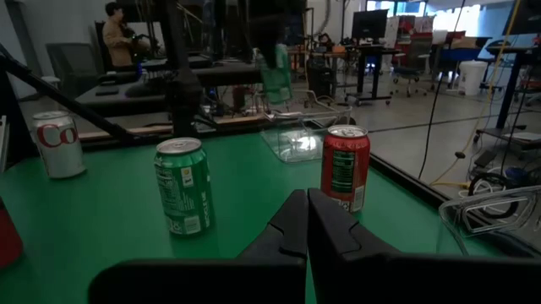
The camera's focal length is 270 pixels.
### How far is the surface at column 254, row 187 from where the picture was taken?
It's 48.4 centimetres away.

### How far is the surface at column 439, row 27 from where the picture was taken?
It's 423.0 centimetres away.

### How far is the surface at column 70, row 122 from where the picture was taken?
It's 50.7 centimetres away.

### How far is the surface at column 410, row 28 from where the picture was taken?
It's 408.6 centimetres away.

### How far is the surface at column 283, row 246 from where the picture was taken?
It's 6.2 centimetres away.

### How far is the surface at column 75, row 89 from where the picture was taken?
It's 316.5 centimetres away.

